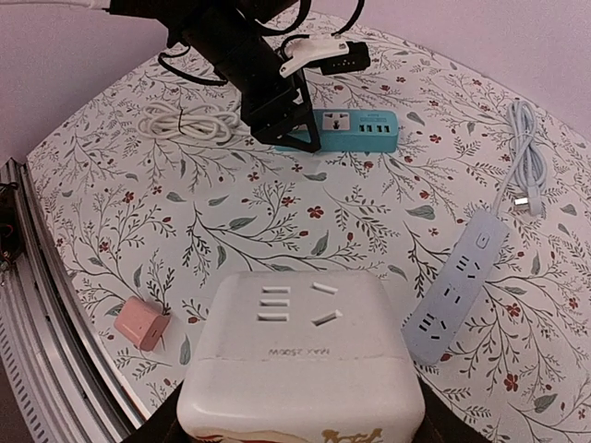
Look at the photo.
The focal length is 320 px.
The spot at (104,411) and the spot at (178,58) differ in depth, and the closer of them is the spot at (104,411).
From the lens, the spot at (114,255) is about 344 millimetres away.
The distance between the lens and the spot at (106,208) is 385 millimetres.
The spot at (142,322) has a depth from the camera of 271 millimetres.
From the viewpoint of this photo, the spot at (273,239) is 337 millimetres away.
The spot at (429,165) has a depth from the camera of 369 millimetres.
The spot at (273,239) and the spot at (104,411) are 270 millimetres apart.
